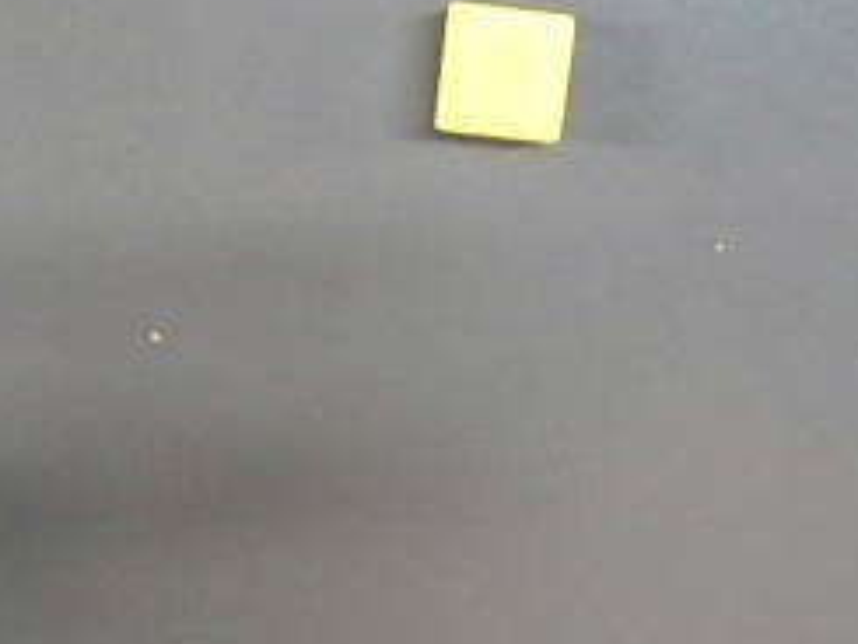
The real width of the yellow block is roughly 4.9 centimeters.
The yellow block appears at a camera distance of 52.7 centimeters.
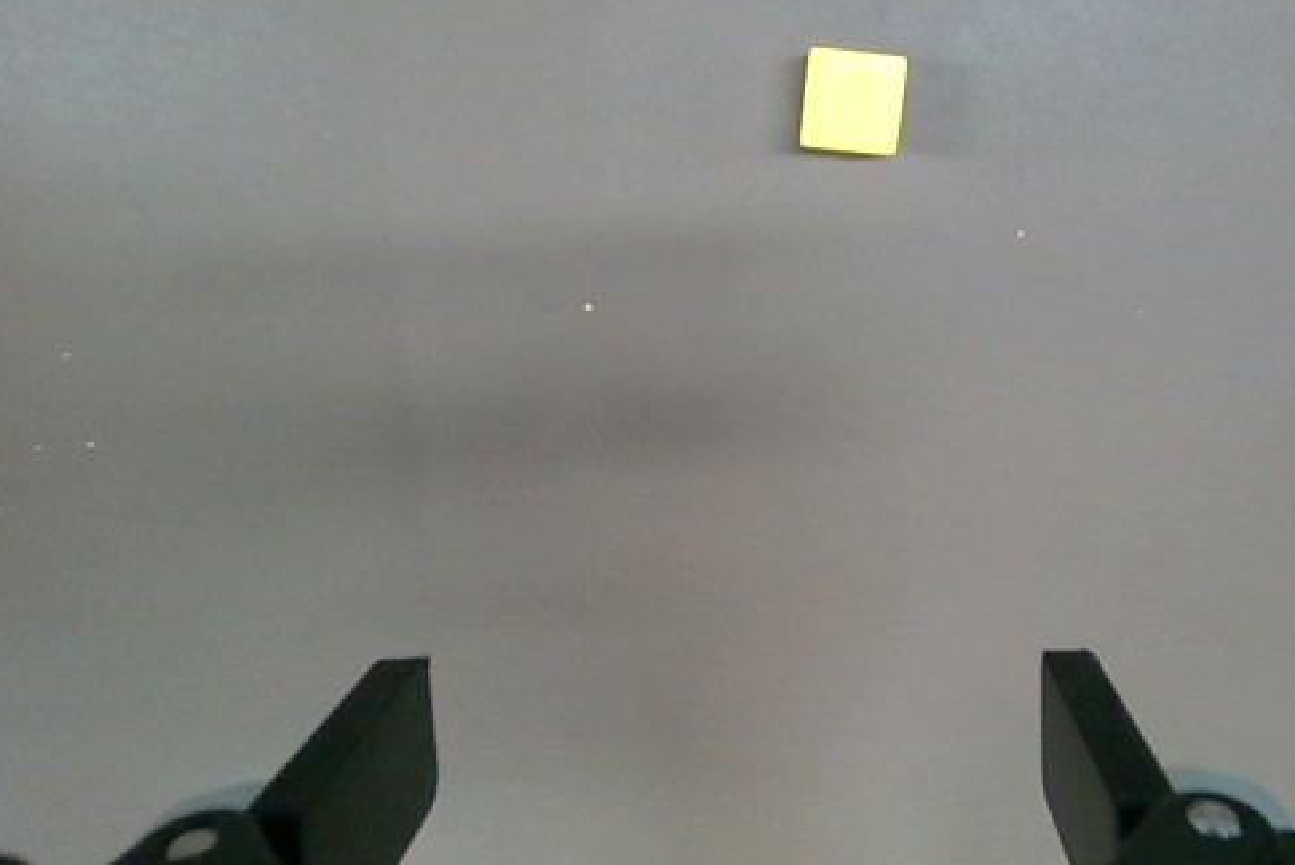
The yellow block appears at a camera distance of 52.4 centimeters.
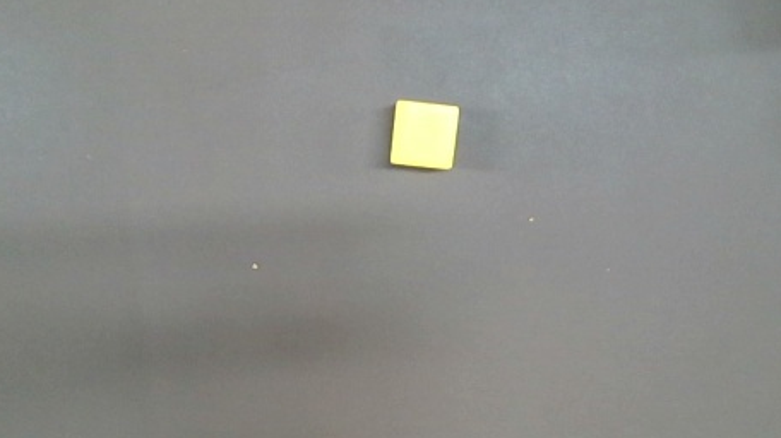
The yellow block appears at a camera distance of 52.3 centimeters.
